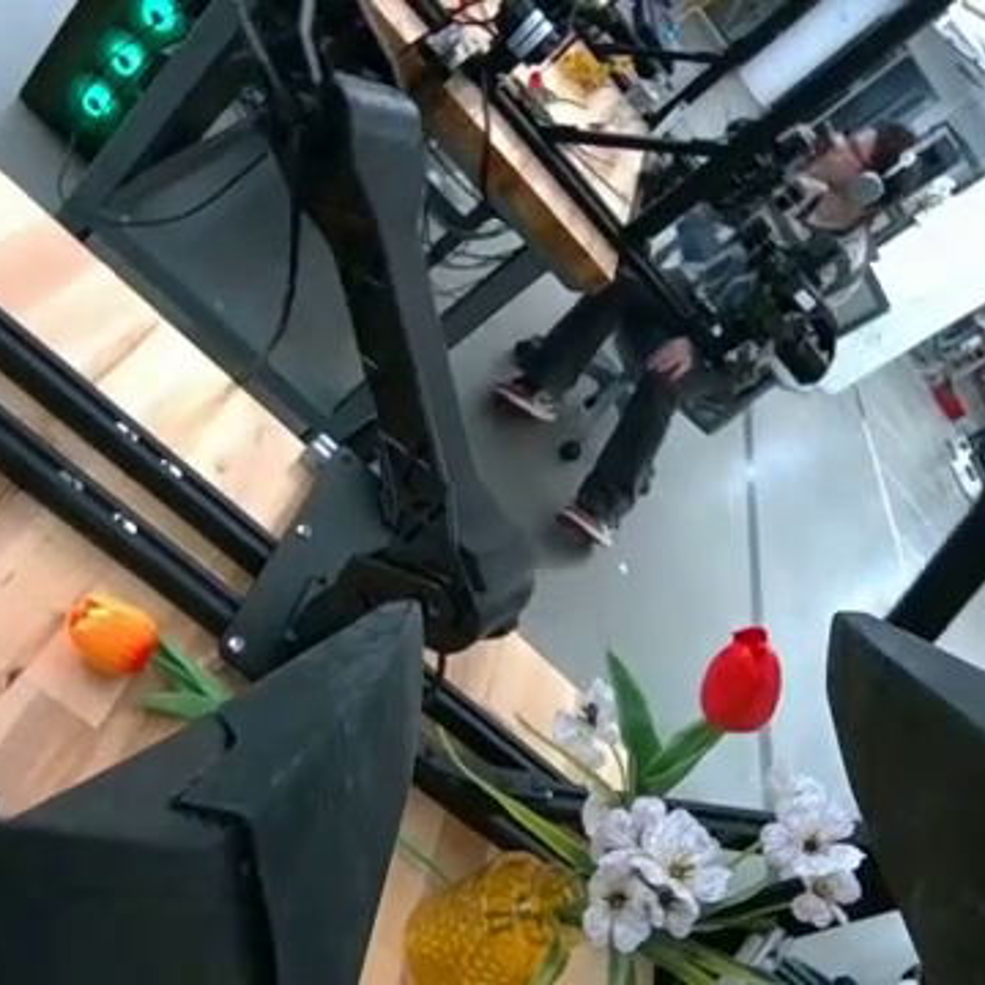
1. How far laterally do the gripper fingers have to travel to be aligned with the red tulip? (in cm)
6.1 right
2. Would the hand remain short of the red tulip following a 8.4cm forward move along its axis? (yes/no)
Yes.
